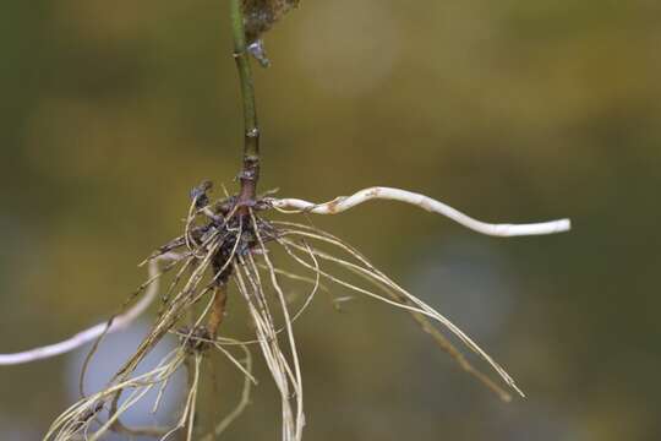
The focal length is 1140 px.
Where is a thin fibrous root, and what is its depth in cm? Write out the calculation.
Position in the image: (420, 203)
Endpoints: (268, 199), (569, 228)
Size in pixels = √((569 - 268)² + (228 - 199)²) = 302 px
Real size ≈ 5.5 cm
Depth = focal length · real size / size in pixels = 1140 · 5.5 / 302 = 20.8 cm
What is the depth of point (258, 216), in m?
0.226
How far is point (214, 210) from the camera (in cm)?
22.6
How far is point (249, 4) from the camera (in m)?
0.214
